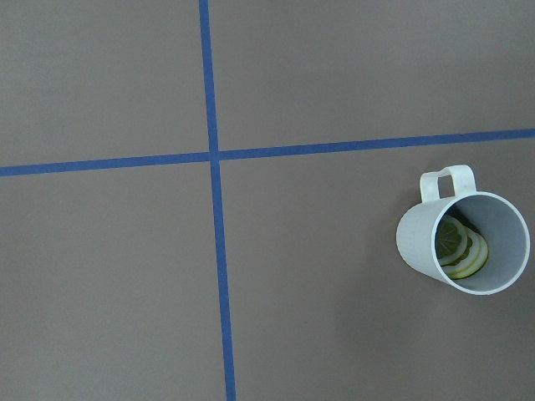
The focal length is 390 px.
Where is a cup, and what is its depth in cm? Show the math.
Position in the image: (418, 243)
Endpoints: (444, 283), (487, 192)
Apparent size = √((487 − 444)² + (283 − 192)²) = 101 px
Real size ≈ 8.4 cm
Distance from the camera = focal length × real size ÷ apparent size = 390 × 8.4 ÷ 101 = 32.4 cm
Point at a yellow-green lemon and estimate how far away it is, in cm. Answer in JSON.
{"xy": [459, 246], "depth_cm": 36.9}
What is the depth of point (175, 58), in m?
0.418
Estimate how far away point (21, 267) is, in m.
0.405
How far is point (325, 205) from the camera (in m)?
0.411
